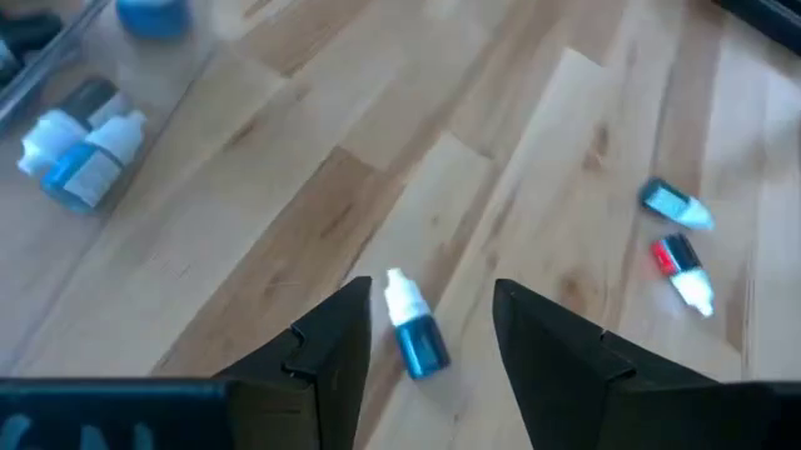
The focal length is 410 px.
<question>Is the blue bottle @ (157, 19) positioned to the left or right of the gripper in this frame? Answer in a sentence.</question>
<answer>That's left.</answer>
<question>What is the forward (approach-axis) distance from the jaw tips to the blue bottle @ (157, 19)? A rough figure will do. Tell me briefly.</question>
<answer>Something like 126 mm.</answer>
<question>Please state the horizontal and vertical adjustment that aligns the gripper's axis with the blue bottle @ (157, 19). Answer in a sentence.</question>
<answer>You'd move 133 mm to the left and 85 mm up.</answer>
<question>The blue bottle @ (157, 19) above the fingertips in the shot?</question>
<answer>Yes.</answer>
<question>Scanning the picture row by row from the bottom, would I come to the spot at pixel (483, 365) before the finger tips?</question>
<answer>Yes.</answer>
